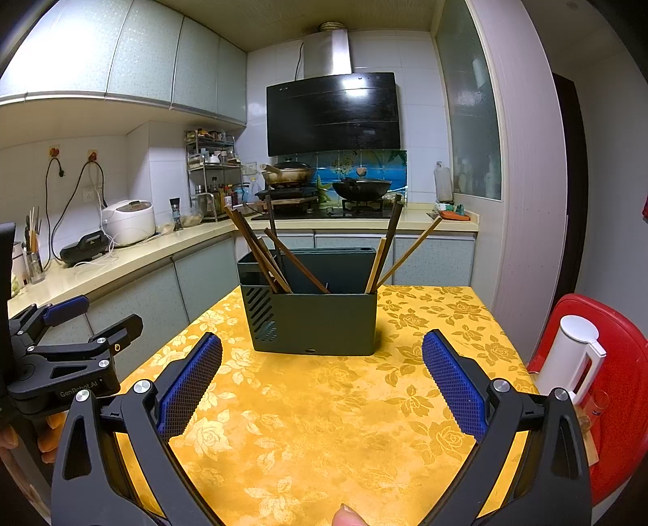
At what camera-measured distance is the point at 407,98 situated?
129.3cm

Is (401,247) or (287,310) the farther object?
(401,247)

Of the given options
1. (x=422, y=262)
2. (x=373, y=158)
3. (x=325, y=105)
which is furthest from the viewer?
(x=373, y=158)

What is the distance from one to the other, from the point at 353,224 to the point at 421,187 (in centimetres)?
70.6

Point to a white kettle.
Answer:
[574, 356]

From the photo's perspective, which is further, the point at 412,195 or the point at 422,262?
the point at 412,195

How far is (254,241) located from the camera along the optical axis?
32.7cm

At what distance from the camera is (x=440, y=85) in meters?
1.197

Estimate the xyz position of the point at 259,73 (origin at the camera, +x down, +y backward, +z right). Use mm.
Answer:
(-1466, -1438, -474)

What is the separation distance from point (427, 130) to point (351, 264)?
143.5 centimetres

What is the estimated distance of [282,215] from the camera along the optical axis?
132.3 centimetres

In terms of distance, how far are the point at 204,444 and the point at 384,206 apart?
155.3cm

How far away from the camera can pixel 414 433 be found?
0.233 meters

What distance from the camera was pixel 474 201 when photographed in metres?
0.988

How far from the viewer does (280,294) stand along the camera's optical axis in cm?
36.9

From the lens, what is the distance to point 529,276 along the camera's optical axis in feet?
2.278

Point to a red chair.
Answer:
[619,388]

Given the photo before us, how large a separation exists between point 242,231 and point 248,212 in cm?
128.7

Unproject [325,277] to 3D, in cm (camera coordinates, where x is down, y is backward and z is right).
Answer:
(1.8, -39.8, 0.6)
